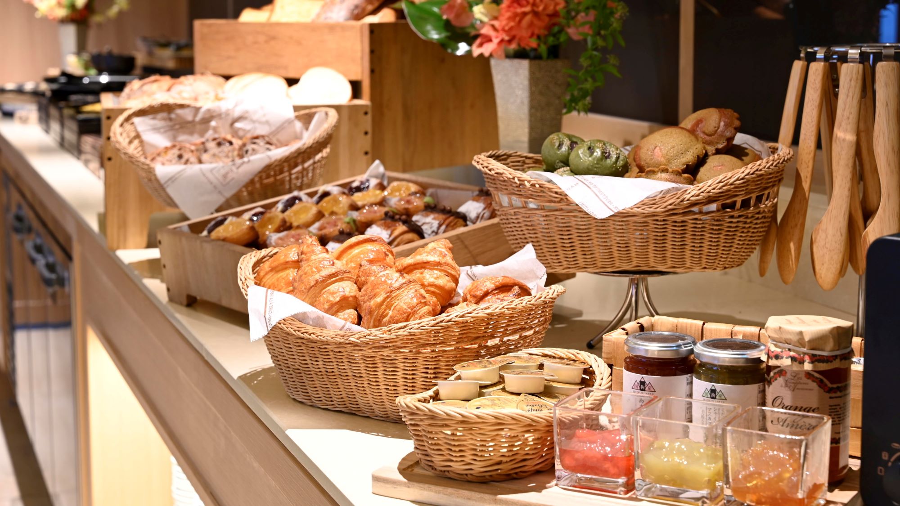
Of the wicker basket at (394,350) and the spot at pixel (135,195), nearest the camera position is the wicker basket at (394,350).
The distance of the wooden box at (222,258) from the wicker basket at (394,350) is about 54 cm.
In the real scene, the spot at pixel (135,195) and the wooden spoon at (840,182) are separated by 124 cm, point to point.
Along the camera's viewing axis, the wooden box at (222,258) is 195 cm out.
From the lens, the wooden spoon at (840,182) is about 157 cm away.
